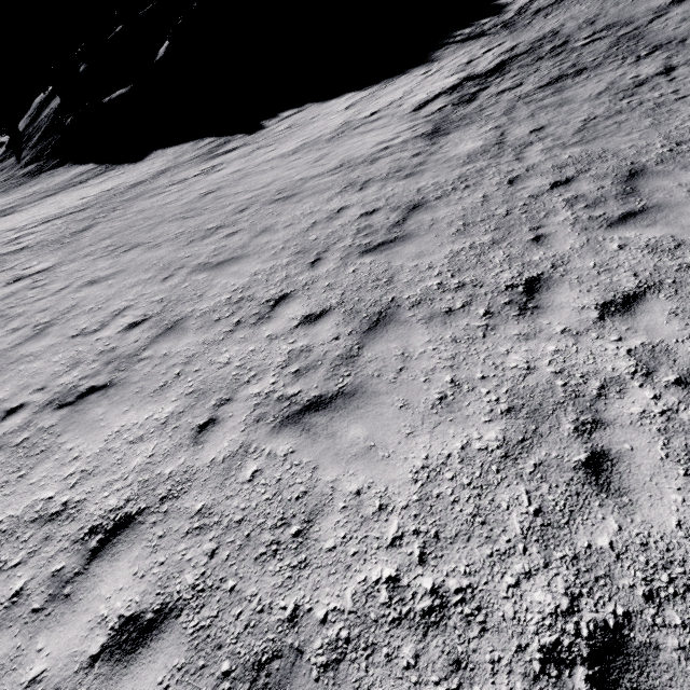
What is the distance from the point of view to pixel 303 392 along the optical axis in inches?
173

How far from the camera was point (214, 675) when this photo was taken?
2.42 meters

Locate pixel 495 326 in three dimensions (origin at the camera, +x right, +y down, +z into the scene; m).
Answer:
(1.96, -0.25, 4.50)

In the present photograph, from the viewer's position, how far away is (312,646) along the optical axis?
2.41 m

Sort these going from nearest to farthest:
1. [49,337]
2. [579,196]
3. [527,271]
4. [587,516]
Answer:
[587,516]
[527,271]
[579,196]
[49,337]

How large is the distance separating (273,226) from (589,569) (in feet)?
30.8

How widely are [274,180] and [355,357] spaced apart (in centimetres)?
1151

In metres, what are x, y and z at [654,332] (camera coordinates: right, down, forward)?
(3.42, -0.14, 3.81)

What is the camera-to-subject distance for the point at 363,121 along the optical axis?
17125 millimetres

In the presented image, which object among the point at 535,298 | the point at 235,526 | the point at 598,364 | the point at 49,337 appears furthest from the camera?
the point at 49,337

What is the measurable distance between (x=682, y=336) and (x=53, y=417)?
8417mm

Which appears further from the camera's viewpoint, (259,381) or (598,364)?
(259,381)

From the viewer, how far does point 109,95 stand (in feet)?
152

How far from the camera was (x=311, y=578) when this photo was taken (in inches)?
108

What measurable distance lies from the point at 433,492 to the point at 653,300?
11.9 feet

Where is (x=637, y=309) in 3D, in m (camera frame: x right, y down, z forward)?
(3.48, -0.42, 4.10)

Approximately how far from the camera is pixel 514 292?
16.1ft

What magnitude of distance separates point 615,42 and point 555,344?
56.2ft

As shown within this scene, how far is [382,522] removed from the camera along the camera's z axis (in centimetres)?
294

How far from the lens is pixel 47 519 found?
12.6 feet

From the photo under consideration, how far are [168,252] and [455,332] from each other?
906 centimetres

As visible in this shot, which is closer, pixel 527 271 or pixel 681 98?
pixel 527 271
